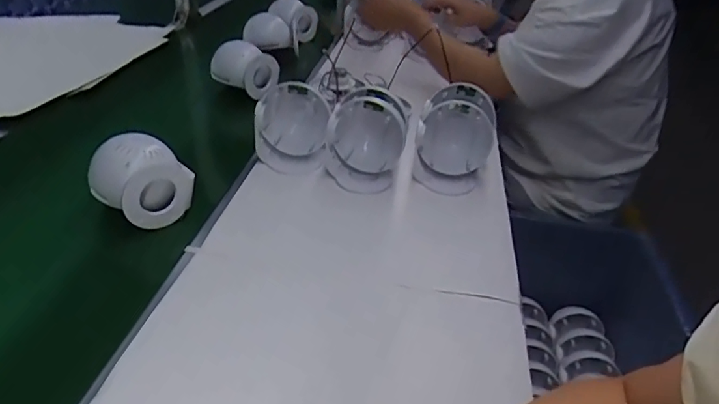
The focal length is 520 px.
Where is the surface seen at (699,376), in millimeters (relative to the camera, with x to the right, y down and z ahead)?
(185, 95, 283)

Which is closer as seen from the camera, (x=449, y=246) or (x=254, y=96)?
(x=449, y=246)

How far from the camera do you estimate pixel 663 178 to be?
3.385 ft

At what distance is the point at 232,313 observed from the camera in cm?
67.8

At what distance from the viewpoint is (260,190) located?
2.377 feet

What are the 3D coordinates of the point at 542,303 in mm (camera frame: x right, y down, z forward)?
(365, 204, 1041)

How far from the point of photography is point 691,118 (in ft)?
3.55

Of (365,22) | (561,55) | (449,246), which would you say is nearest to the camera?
(449,246)

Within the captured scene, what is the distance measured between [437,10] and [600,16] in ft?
1.71

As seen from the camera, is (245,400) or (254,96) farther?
(254,96)

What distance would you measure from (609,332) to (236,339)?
28.94 inches

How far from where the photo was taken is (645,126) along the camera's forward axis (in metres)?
0.96

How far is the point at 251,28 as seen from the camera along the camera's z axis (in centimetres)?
121.3

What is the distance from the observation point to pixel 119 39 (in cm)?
148.5

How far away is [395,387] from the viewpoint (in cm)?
65.5

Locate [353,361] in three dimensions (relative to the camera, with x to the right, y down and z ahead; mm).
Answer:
(-8, 203, 665)

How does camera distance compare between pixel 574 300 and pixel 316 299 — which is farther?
pixel 574 300

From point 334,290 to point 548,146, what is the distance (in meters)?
0.54

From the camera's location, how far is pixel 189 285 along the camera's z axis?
26.14 inches

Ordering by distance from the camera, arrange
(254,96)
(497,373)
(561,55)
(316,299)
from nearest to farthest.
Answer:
(497,373)
(316,299)
(561,55)
(254,96)

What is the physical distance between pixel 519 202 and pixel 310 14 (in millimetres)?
694

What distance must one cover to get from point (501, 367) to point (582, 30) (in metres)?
0.51

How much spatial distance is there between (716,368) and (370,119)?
51.8 centimetres
